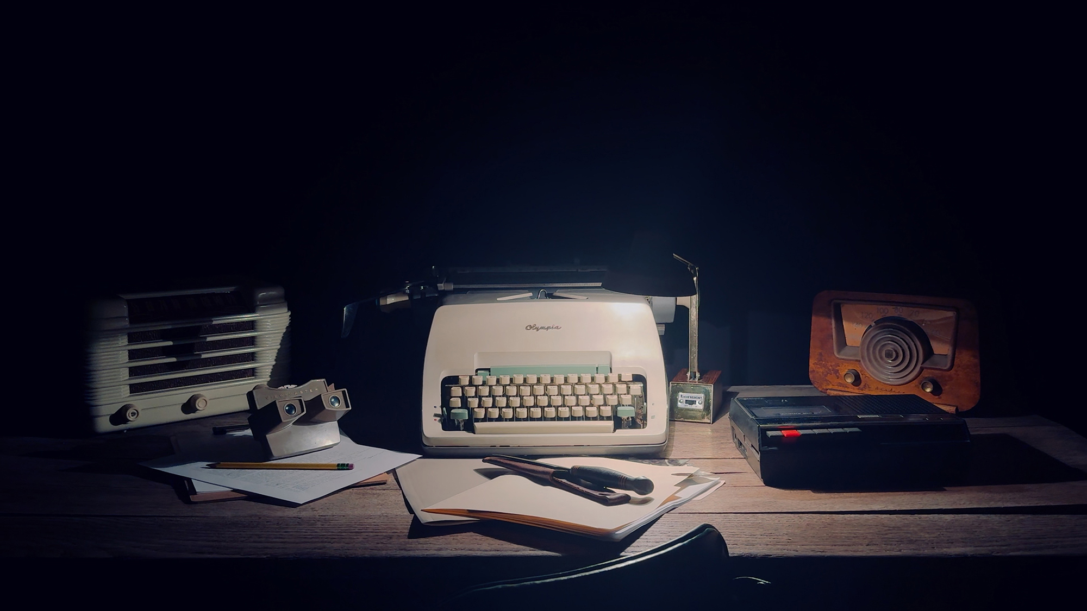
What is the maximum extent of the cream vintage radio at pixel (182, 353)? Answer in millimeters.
around 317 mm
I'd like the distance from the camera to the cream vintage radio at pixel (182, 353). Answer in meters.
1.370 m, roughly.
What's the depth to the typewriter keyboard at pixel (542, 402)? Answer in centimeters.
Approximately 124.0 cm.
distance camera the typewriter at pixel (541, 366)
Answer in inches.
Somewhere near 51.0 in.
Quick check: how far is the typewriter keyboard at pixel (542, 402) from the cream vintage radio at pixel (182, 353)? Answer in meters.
My estimate is 0.570 m.
